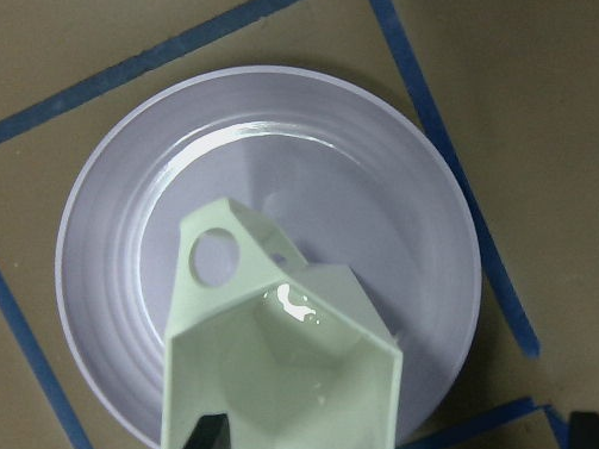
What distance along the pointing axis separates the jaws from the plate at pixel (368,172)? About 11.8cm.
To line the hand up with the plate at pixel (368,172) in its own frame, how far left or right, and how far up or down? 0.8cm to the left; 7.0cm up.
